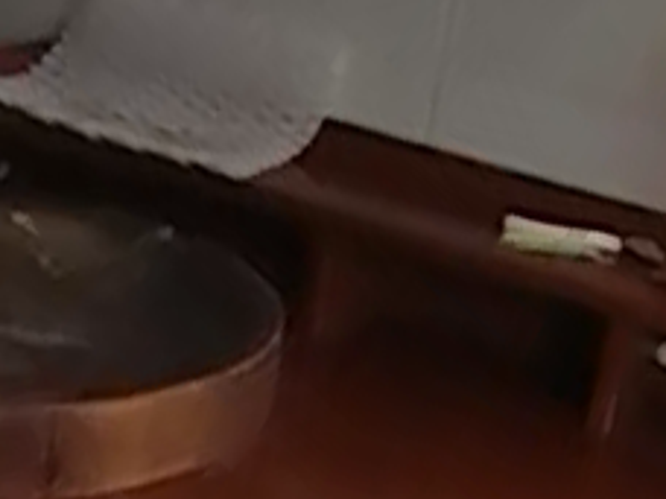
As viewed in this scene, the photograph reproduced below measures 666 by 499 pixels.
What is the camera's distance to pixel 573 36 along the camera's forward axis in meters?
1.174

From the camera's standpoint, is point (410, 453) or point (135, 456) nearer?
point (135, 456)

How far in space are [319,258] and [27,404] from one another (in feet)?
0.957

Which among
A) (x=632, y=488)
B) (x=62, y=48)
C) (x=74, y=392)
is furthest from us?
(x=62, y=48)

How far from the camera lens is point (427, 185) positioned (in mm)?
1248

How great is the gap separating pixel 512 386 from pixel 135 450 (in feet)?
1.040

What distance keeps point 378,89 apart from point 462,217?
0.133 meters

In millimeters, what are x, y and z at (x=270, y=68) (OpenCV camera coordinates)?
(-49, -141, 1320)

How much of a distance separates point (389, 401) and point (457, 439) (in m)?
0.053

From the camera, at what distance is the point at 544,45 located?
1.195 meters

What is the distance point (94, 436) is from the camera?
94.2 cm

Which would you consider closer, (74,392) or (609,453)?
(74,392)

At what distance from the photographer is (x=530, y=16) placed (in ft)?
3.933

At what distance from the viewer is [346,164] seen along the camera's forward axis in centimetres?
126.8

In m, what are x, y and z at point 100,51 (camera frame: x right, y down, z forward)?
(-0.182, -0.155, 1.336)

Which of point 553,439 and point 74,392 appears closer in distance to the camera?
point 74,392

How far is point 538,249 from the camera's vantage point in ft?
3.831

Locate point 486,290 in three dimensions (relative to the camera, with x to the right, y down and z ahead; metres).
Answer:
(0.108, 0.029, 1.191)

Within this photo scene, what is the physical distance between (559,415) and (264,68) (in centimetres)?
36.6

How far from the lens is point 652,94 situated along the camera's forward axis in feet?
3.778

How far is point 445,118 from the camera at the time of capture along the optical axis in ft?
4.185

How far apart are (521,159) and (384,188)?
104 mm

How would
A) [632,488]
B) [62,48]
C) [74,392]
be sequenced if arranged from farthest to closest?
1. [62,48]
2. [632,488]
3. [74,392]
